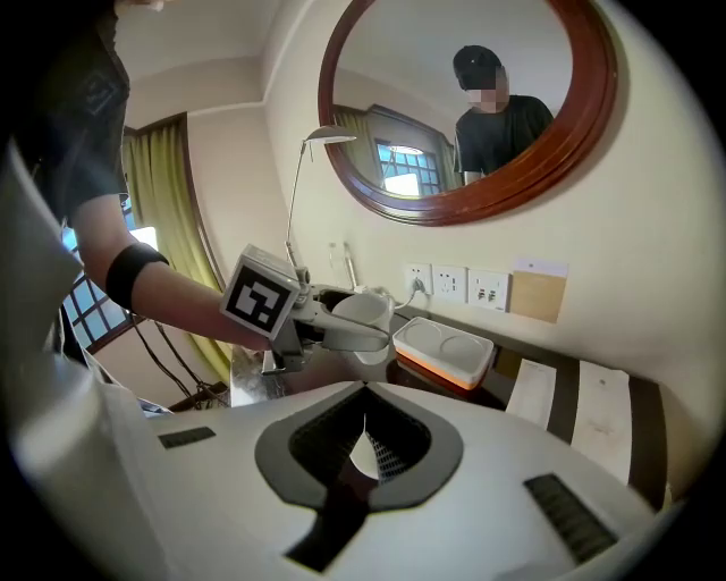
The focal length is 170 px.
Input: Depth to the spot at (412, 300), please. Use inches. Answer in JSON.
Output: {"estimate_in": 20.7}
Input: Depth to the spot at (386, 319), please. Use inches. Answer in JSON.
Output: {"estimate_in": 8.6}
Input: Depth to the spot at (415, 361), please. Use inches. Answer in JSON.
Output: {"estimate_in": 12.6}
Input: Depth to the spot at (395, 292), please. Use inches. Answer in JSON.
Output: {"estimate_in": 22.7}
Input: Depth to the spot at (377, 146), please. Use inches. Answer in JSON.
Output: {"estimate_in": 15.0}
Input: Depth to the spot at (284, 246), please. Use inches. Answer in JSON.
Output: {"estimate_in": 45.6}
